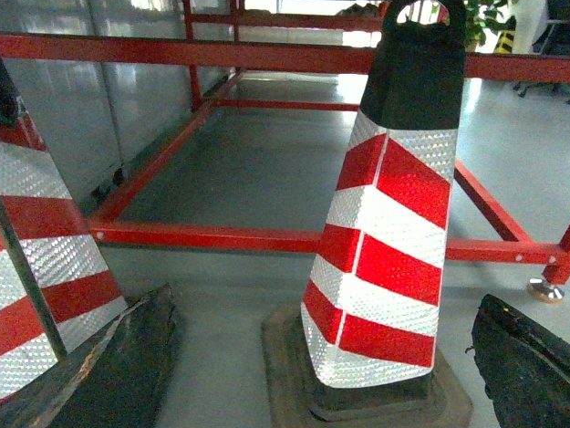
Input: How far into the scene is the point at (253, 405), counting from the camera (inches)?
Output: 26.0 in
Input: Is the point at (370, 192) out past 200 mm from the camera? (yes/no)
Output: yes
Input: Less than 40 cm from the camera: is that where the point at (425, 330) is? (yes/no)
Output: no
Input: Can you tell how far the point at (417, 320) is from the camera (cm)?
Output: 56.2 cm
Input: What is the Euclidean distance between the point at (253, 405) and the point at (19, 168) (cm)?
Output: 52.7 cm
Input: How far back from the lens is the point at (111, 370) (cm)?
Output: 7.3 cm
